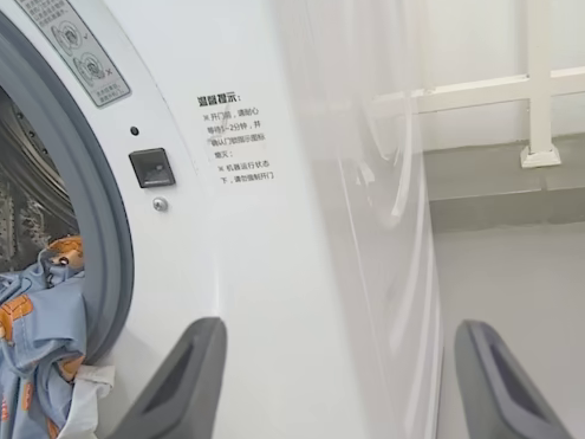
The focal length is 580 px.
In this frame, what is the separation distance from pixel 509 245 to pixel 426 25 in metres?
0.422

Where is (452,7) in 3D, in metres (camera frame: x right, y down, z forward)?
(0.279, -0.372, 1.008)

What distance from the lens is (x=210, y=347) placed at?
0.093 metres

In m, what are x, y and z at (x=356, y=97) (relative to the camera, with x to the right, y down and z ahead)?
(0.042, -0.081, 0.383)

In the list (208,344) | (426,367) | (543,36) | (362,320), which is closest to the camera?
(208,344)

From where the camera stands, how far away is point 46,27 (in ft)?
0.995

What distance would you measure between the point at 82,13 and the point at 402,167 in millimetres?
328

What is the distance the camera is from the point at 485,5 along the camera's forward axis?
39.08 inches

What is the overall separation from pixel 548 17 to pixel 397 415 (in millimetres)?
786

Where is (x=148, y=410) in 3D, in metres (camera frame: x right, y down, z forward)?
(-0.020, 0.027, 0.080)

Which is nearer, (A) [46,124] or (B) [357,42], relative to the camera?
(A) [46,124]

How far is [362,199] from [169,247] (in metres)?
0.126

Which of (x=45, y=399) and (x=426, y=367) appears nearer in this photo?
(x=45, y=399)

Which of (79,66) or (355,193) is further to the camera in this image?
(355,193)

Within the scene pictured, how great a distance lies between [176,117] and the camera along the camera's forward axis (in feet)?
0.952

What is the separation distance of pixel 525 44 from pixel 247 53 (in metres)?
0.883

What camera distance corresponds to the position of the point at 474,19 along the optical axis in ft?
3.306

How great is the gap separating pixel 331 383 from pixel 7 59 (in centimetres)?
26.0

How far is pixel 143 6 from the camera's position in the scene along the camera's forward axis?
10.53 inches

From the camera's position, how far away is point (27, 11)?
0.301 metres

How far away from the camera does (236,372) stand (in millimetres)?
368

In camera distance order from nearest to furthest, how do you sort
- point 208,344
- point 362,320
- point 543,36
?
point 208,344 → point 362,320 → point 543,36

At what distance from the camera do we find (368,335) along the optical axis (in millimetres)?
372
